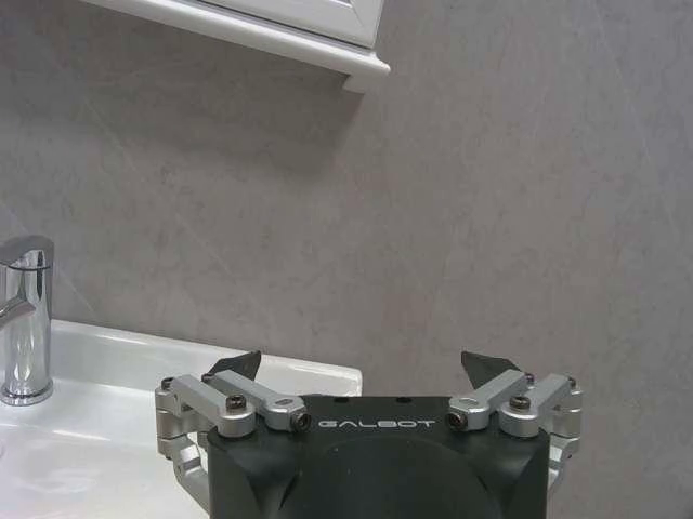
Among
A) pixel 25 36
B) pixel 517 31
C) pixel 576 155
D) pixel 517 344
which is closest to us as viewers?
pixel 25 36

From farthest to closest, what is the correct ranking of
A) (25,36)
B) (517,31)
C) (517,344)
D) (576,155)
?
1. (517,344)
2. (576,155)
3. (517,31)
4. (25,36)

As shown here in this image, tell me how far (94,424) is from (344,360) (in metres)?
0.32

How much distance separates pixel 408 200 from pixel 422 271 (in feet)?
0.34

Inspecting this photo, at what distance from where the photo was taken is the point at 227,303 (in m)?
0.57

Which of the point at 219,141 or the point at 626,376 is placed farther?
the point at 626,376

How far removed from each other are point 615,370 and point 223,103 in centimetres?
70.7

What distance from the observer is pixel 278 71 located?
0.51 m

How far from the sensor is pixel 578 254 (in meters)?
0.61

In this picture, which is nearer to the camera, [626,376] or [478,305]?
[478,305]

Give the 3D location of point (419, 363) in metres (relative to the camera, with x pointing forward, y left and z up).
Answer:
(0.626, -0.116, -0.151)

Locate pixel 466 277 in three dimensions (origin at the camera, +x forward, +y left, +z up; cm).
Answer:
(60.2, -17.8, -2.1)

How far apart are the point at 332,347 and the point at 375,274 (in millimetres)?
122

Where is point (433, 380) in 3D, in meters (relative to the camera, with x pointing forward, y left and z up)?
(0.636, -0.139, -0.178)

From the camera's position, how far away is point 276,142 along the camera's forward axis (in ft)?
1.72

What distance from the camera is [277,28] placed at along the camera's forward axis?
1.308ft

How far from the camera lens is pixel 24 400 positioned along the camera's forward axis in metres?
0.47

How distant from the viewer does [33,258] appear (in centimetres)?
43.3

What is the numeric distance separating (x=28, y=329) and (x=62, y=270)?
96 millimetres

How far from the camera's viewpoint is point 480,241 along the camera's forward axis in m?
0.59

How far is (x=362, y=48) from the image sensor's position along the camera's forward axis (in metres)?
0.41

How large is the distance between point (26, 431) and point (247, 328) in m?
0.26

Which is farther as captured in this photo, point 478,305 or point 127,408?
point 478,305
